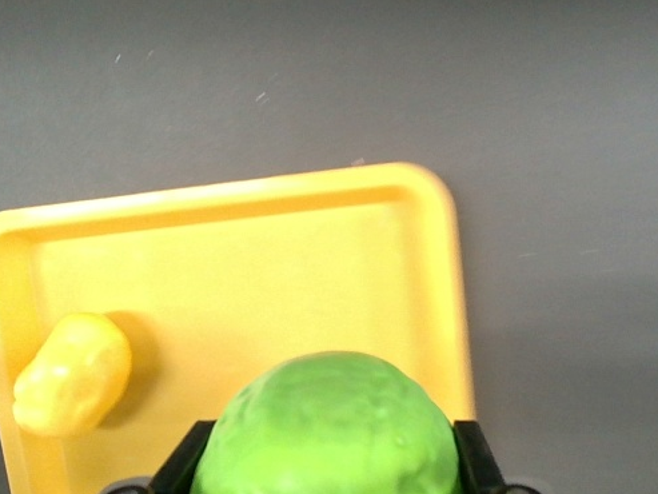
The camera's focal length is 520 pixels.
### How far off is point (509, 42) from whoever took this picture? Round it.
14in

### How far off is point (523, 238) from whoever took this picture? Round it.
14in

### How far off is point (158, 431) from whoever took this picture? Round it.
15in

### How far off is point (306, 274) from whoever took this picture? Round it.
14in

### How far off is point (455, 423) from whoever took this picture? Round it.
6in

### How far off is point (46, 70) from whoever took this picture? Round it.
15in

